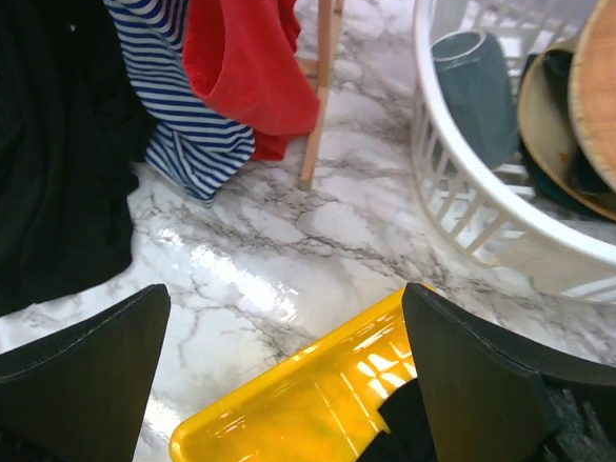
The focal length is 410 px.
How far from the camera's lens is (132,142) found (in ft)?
1.35

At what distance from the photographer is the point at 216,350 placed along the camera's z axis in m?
0.39

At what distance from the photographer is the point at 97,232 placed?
42.2 cm

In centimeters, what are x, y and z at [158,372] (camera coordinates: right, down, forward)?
(-14.3, 13.5, 38.9)

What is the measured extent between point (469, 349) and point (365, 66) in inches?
19.28

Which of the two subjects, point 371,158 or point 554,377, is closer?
point 554,377

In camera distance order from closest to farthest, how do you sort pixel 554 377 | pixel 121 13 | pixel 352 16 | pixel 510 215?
pixel 554 377
pixel 510 215
pixel 121 13
pixel 352 16

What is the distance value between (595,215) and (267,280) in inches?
12.93

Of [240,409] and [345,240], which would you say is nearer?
[240,409]

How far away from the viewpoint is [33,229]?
1.290ft

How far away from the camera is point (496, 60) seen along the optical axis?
1.134 ft

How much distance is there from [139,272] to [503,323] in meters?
0.37

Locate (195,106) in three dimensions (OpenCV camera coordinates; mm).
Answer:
(-109, -120, 399)

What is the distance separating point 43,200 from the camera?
1.292 feet

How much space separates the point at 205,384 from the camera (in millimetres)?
382

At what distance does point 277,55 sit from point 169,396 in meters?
0.31

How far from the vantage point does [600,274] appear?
307 millimetres

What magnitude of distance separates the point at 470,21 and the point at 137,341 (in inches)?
18.84

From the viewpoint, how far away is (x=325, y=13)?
0.39 meters

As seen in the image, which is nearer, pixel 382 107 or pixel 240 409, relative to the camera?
pixel 240 409

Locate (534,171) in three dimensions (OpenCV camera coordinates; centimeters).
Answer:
(21.5, -5.7, 39.4)

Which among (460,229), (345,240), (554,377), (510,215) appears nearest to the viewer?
(554,377)

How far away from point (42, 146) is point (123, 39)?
0.448 ft
